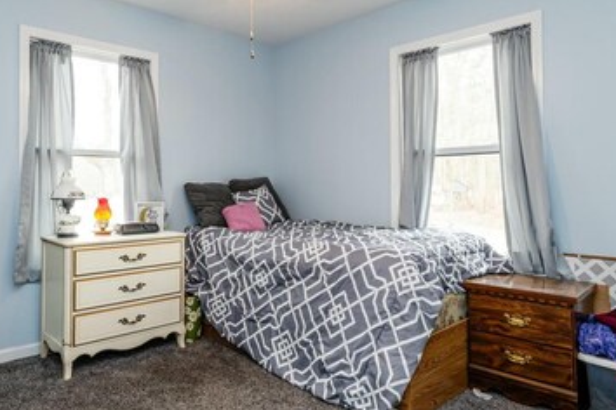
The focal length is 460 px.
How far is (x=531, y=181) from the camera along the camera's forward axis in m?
2.82

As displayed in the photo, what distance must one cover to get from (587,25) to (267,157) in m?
2.55

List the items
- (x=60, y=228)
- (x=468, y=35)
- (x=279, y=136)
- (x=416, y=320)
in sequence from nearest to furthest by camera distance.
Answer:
(x=416, y=320), (x=60, y=228), (x=468, y=35), (x=279, y=136)

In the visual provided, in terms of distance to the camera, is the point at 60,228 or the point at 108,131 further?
the point at 108,131

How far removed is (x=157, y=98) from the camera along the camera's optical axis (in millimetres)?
3365

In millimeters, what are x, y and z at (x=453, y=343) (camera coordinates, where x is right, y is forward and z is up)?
(702, 2475, -681)

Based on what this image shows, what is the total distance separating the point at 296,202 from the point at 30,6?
2594 mm

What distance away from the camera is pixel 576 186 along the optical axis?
9.16ft

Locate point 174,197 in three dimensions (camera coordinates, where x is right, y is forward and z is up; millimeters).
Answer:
(-1081, 3549, 70)

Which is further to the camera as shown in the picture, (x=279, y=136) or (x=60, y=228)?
(x=279, y=136)

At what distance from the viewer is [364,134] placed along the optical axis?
145 inches

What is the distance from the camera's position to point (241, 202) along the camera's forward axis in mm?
3643

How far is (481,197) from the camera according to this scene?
3223mm

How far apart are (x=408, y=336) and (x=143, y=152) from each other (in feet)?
7.21

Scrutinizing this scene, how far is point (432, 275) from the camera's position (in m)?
2.33

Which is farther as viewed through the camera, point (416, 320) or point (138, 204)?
point (138, 204)

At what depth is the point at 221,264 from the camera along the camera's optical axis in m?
2.99

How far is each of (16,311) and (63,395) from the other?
774mm

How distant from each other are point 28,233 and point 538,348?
286 cm

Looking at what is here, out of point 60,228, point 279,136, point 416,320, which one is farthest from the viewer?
point 279,136

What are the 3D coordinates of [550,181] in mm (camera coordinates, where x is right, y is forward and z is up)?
(1378, 2872, 153)

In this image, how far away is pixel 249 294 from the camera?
281cm

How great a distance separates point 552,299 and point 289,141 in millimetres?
2508
